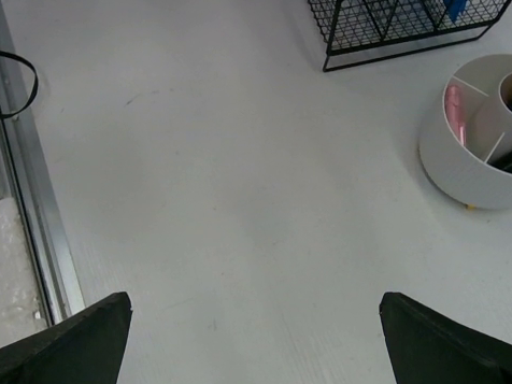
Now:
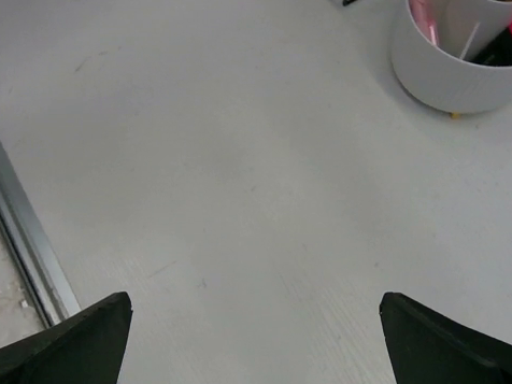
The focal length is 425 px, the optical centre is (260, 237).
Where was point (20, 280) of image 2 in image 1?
[37, 291]
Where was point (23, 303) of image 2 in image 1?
[36, 314]
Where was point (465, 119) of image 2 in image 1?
[478, 212]
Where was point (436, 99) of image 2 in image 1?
[455, 190]
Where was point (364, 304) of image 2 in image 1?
[363, 371]
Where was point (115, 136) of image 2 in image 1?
[153, 170]
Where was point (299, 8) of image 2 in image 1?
[341, 84]
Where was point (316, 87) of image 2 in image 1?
[346, 159]
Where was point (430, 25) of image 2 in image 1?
[461, 126]
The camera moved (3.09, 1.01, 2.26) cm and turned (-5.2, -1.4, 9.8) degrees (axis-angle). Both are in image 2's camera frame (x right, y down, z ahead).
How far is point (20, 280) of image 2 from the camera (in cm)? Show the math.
Match in image 1: (37, 291)
Lens distortion: small
Without the rotation = (37, 291) rotated by (5.2, 1.4, -9.8) degrees = (61, 287)
Shift in x = 61 − 20 = 41 px
Pixels from centre = 61 − 260 = -199 px
Depth = (focal length × move right − pixels from centre × move ahead) / shift = (425 × 3.09 − (-199) × 2.26) / 41 = (1313.25 − (-449.74)) / 41 = 1762.99 / 41 = 43.0 cm
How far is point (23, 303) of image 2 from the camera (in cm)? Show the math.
Match in image 1: (36, 314)
Lens distortion: small
Without the rotation = (36, 314) rotated by (5.2, 1.4, -9.8) degrees = (65, 309)
Shift in x = 65 − 23 = 42 px
Pixels from centre = 65 − 260 = -195 px
Depth = (focal length × move right − pixels from centre × move ahead) / shift = (425 × 3.09 − (-195) × 2.26) / 42 = (1313.25 − (-440.7)) / 42 = 1753.95 / 42 = 41.8 cm
